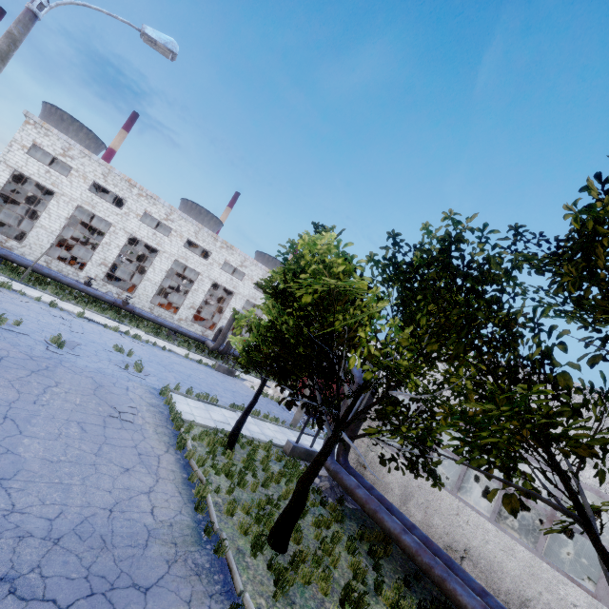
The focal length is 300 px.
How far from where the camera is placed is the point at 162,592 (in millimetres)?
5367

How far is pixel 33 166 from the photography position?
2473cm

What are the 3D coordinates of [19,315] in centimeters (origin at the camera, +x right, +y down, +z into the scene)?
(-1383, 53, 1477)

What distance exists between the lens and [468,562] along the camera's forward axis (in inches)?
387

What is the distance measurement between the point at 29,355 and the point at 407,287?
44.8 ft

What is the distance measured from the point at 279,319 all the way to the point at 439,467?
60.5ft

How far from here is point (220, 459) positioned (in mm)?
11031

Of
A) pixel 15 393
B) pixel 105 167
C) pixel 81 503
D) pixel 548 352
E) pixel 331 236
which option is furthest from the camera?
pixel 105 167

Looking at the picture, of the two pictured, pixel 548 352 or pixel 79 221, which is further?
pixel 79 221

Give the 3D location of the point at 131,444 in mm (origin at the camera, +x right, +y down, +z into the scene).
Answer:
(-5193, 4220, 9156)

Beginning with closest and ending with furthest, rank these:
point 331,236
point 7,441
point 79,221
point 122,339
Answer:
1. point 7,441
2. point 331,236
3. point 122,339
4. point 79,221

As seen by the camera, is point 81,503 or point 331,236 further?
point 331,236

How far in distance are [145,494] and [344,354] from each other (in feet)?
19.6

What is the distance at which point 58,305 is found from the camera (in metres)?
19.3

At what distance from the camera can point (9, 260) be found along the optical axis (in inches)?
851

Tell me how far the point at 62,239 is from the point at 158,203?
69.0ft

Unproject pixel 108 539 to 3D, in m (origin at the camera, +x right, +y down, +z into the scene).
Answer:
(-3.75, 4.50, 5.84)

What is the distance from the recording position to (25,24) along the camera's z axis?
6.41 metres

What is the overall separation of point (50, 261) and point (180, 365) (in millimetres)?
16464

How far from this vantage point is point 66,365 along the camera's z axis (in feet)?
39.5

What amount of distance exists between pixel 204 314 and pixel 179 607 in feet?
147

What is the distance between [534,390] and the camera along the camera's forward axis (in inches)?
136
